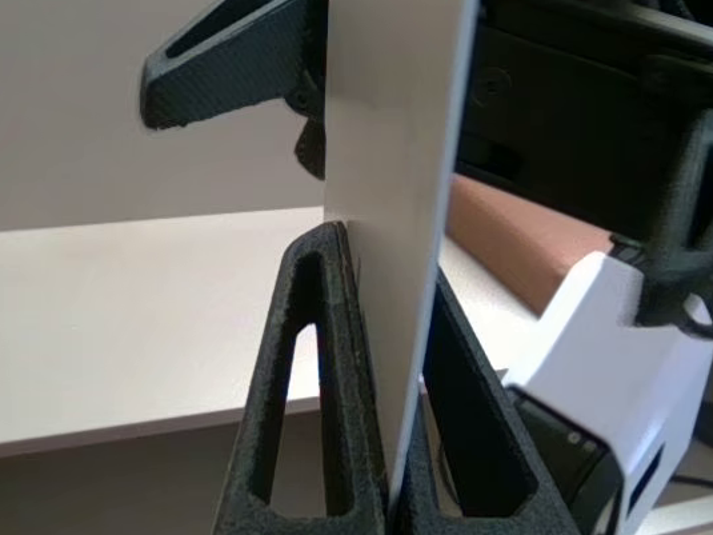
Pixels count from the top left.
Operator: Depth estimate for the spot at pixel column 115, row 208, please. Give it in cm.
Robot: ~116.3cm
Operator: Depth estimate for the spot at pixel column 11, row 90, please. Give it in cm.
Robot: ~104.5cm
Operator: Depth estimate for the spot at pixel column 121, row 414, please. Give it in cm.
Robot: ~82.1cm
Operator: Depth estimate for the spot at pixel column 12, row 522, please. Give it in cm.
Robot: ~108.5cm
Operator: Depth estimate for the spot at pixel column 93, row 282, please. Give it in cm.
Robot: ~103.1cm
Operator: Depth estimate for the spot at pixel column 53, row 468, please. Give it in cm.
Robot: ~118.1cm
